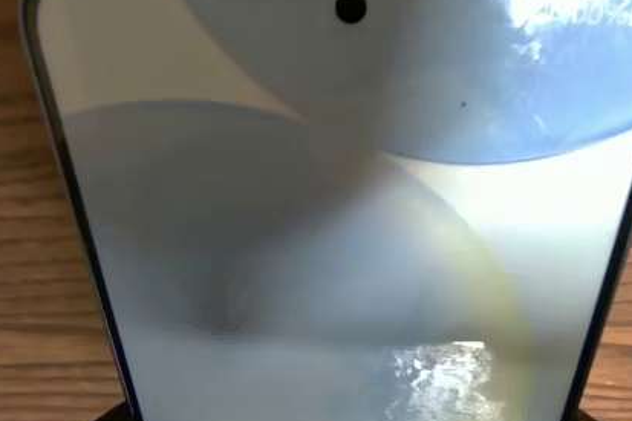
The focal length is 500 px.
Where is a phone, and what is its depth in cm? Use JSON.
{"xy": [360, 147], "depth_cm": 6.1}
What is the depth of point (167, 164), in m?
0.064
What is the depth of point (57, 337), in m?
0.129
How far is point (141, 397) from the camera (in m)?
0.082
